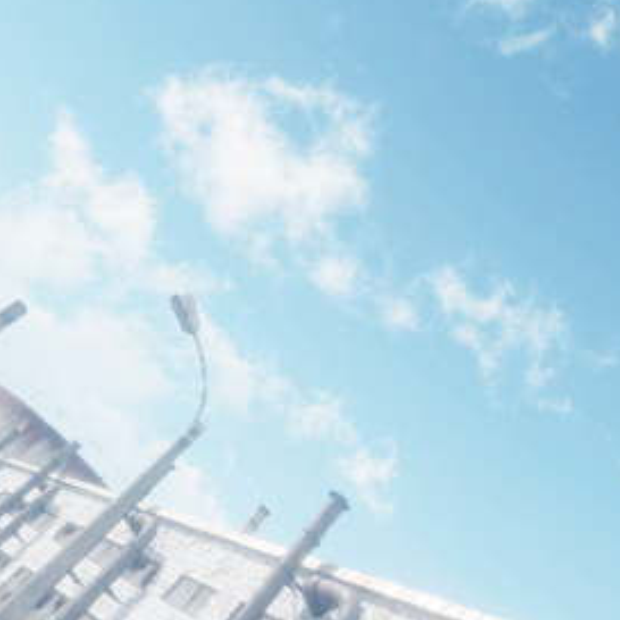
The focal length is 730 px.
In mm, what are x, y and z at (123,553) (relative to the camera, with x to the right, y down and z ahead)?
(-6519, 8678, 31672)

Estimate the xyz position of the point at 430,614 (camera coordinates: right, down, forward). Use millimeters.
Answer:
(3417, 7559, 20399)

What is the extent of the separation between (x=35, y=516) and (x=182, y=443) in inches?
1295

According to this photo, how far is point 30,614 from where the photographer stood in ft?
121

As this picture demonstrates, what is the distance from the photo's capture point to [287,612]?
24.5 m

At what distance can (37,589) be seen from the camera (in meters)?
14.2

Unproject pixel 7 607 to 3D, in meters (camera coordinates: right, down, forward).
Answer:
(-4.64, 4.55, 14.05)

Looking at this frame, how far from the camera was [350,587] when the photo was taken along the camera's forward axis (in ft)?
76.8

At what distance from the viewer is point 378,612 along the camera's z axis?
21.9m

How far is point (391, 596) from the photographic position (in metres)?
21.5

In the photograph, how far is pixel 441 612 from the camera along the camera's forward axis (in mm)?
19863

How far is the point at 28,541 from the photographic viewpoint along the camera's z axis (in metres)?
42.7

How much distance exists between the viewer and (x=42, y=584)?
14275mm
